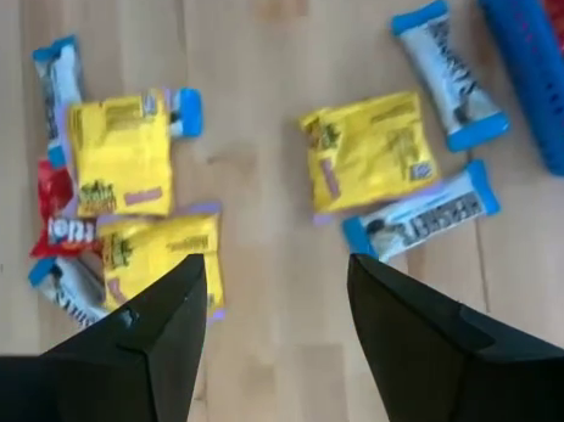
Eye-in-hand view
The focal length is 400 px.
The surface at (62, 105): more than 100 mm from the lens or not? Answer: yes
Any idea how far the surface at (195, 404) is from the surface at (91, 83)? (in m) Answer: Around 0.230 m.
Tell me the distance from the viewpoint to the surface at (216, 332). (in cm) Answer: I'd say 25.6 cm.
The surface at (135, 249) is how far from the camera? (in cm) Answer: The depth is 23.4 cm.
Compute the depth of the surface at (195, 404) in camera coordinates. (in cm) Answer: Approximately 25.4 cm.
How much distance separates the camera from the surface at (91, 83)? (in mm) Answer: 269 mm.
